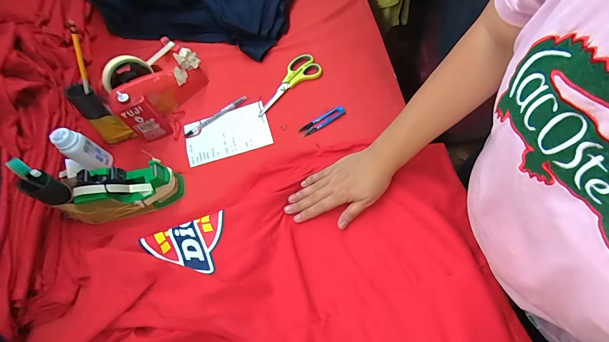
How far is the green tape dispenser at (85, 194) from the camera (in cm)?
50.2
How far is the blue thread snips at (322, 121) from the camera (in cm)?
62.6
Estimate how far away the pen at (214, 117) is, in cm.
63.5
